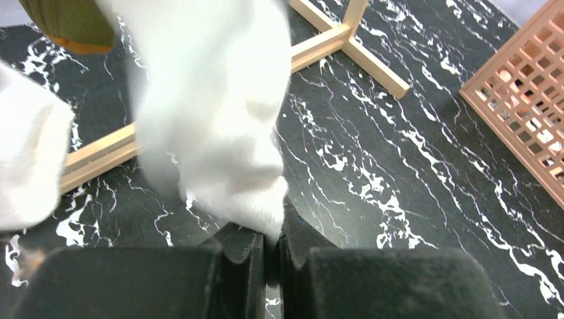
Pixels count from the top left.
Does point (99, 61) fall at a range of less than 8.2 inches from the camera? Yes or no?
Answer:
No.
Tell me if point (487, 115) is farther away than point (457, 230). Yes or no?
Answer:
Yes.
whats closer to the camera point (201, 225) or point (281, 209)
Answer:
Point (281, 209).
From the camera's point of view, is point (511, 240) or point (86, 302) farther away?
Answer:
Point (511, 240).
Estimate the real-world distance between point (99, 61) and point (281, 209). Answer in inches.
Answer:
17.2 inches.
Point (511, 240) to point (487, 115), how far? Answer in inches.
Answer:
7.7 inches.
